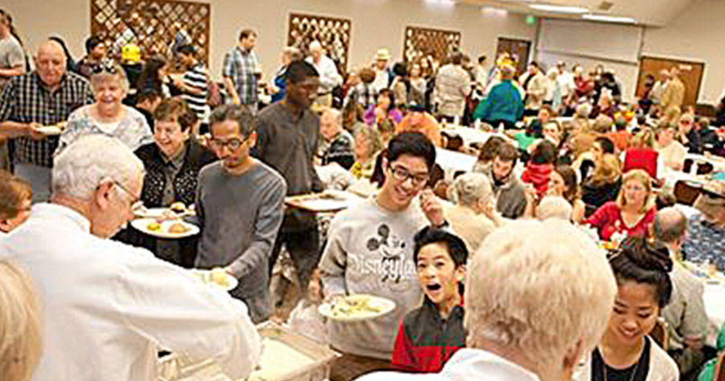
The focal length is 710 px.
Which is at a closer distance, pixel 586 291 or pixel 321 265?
pixel 586 291

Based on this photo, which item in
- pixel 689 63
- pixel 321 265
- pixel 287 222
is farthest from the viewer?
pixel 689 63

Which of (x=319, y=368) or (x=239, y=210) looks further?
(x=239, y=210)

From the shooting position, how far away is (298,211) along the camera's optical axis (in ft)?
15.7

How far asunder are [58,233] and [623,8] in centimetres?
1633

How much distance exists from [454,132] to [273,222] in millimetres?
6421

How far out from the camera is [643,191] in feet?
15.9

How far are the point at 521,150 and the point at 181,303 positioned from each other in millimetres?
7121

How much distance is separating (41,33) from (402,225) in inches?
418

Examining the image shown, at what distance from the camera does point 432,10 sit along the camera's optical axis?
56.8 ft

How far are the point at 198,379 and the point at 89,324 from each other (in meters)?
0.55

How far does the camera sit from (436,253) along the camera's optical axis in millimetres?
2479

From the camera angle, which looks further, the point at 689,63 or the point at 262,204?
the point at 689,63

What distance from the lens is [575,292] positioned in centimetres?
116

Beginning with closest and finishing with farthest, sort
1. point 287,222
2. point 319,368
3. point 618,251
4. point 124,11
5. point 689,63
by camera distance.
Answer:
point 319,368, point 618,251, point 287,222, point 124,11, point 689,63

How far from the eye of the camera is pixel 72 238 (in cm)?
167

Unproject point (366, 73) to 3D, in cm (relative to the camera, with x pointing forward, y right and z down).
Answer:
(961, 5, -157)

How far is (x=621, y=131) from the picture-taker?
8.89 metres

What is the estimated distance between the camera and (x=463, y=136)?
9.45 meters

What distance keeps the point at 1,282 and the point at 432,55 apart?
17285mm

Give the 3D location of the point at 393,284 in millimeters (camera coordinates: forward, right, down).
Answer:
(2894, 128, 385)

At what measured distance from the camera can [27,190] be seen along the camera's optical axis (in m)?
2.64

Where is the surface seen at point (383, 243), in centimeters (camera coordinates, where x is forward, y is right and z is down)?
(291, 9, 22)
